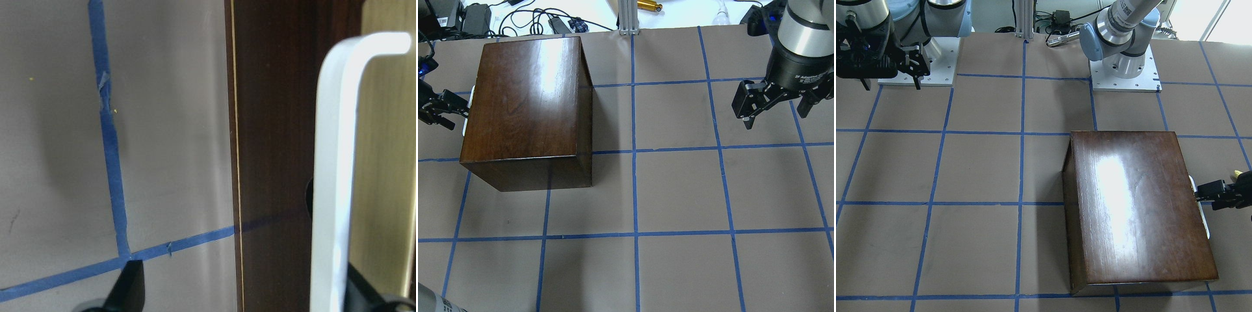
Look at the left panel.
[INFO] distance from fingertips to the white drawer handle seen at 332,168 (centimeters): 7.7
